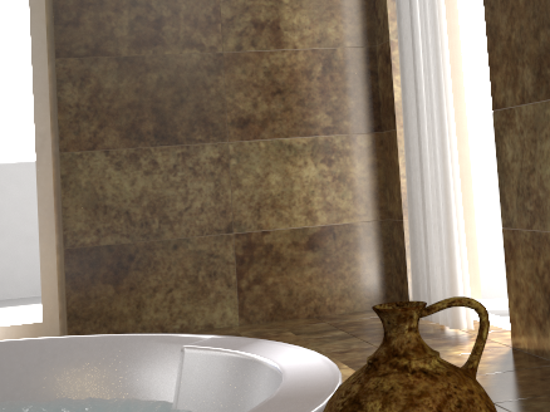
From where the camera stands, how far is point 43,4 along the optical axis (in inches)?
169

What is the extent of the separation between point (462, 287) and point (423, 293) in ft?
1.12

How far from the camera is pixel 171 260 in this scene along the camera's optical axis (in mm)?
4294

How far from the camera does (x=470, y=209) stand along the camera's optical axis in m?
4.22

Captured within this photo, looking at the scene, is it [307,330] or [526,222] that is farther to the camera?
[307,330]

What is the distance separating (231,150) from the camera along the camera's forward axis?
433 centimetres

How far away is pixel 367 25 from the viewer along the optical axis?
14.5ft

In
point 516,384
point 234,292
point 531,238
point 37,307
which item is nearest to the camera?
point 516,384

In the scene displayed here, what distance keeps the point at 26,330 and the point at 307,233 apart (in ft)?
3.64

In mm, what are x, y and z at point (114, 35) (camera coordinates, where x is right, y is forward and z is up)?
(-616, 4241, 661)

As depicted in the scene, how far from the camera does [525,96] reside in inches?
119

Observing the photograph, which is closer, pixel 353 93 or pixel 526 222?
pixel 526 222

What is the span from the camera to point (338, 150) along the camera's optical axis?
14.5 ft

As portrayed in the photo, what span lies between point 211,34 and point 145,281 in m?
0.99

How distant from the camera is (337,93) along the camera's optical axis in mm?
4407

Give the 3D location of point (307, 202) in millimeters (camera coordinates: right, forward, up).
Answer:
(130, 4389, 16)

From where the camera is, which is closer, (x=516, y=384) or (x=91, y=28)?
(x=516, y=384)

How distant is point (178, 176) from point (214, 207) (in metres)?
0.18

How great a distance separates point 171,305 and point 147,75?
89 centimetres

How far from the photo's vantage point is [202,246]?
4317mm

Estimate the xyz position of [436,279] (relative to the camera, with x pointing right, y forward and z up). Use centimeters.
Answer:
(56, 378, -25)

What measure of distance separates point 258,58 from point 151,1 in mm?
472

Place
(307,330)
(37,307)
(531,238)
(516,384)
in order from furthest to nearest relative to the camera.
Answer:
1. (37,307)
2. (307,330)
3. (531,238)
4. (516,384)
